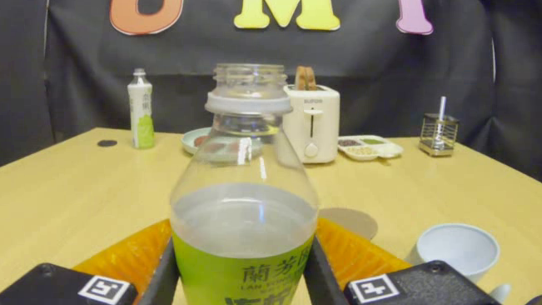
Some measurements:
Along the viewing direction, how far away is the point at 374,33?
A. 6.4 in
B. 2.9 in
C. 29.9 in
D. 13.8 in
C.
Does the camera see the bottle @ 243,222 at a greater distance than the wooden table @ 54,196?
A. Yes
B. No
B.
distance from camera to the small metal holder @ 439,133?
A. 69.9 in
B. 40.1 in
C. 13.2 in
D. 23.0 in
D.
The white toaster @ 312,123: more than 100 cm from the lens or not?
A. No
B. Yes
A.
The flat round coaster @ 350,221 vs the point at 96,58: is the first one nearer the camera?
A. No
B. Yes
B.
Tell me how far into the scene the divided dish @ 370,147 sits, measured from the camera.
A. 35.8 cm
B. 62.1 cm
B.
